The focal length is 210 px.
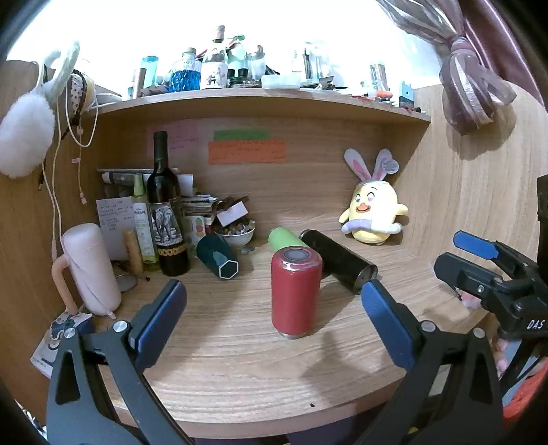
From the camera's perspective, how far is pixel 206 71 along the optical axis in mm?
302

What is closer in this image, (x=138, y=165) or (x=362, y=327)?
(x=362, y=327)

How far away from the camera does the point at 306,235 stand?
49.2 cm

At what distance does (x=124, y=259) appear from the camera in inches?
15.97

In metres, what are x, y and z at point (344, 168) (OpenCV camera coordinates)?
(0.215, -0.165, 0.609)

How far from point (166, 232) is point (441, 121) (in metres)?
0.66

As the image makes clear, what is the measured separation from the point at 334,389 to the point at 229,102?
477 millimetres

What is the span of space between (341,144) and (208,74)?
42.7 centimetres

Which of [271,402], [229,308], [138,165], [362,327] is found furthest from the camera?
[138,165]

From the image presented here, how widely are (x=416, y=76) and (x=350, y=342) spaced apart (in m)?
0.66

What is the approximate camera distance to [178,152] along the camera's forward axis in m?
0.51

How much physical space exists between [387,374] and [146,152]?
0.70m

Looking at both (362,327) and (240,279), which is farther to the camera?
(240,279)

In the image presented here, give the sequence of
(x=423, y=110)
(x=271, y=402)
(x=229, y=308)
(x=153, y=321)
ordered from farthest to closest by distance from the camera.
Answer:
(x=423, y=110), (x=229, y=308), (x=271, y=402), (x=153, y=321)

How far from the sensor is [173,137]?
0.49 meters

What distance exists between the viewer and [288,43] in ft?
1.39

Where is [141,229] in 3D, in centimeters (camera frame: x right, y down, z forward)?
(-28.6, 1.4, 39.0)

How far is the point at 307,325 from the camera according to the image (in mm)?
252

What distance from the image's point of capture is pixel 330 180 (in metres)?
0.61

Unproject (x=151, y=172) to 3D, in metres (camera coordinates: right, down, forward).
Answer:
(-0.253, -0.103, 0.376)

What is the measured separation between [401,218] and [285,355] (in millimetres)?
501

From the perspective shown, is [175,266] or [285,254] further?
[175,266]

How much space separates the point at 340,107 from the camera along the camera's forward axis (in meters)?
0.37
